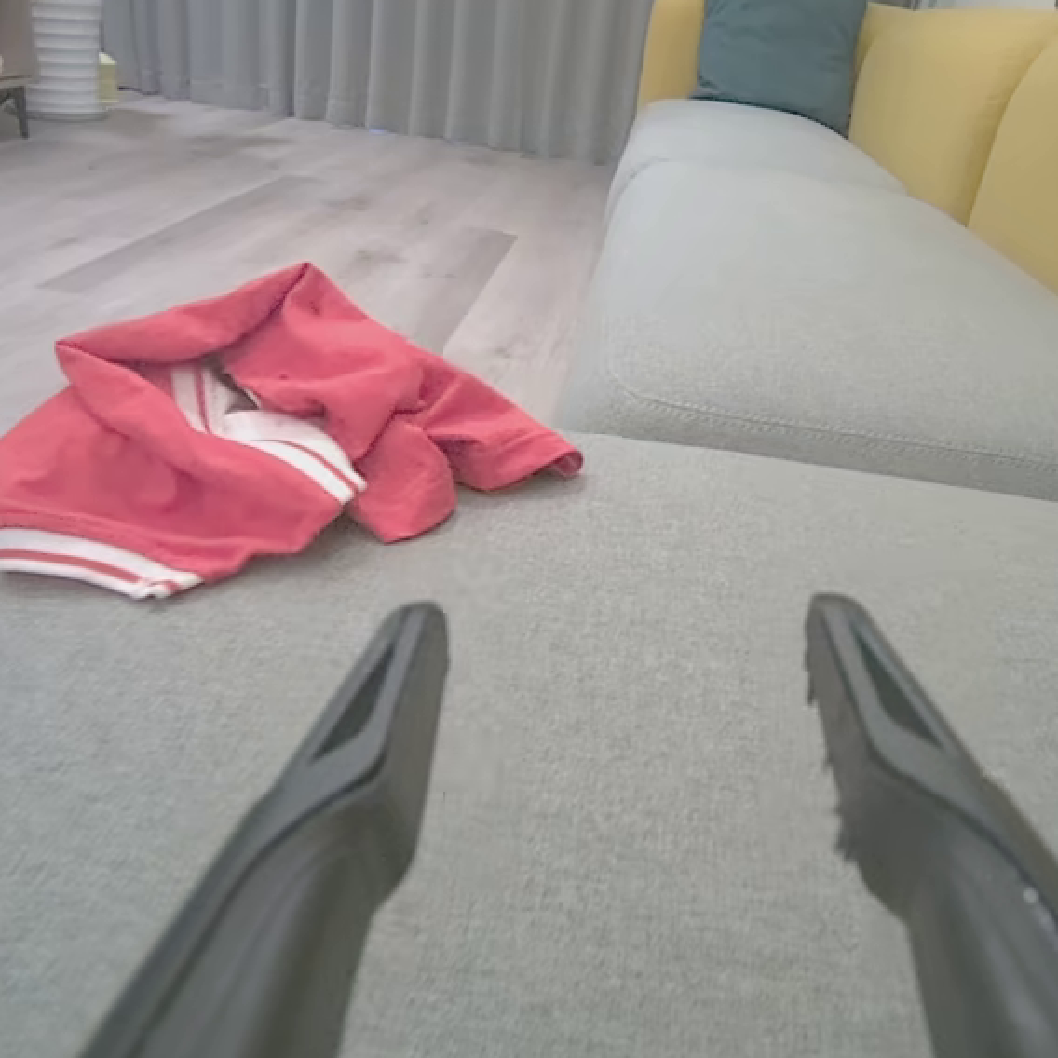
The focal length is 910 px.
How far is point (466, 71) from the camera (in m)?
3.411
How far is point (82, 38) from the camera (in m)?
2.749
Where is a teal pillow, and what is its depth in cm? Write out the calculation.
Location: (783, 8)
Opposite edges: (704, 26), (853, 51)
Apparent span = sqrt((853 - 704)**2 + (51 - 26)**2) = 151 px
Real span ~ 41.7 cm
Depth = focal length * real span / apparent span = 910 * 41.7 / 151 = 251.3 cm
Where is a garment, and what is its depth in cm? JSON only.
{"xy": [254, 418], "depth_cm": 37.4}
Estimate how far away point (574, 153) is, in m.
3.540
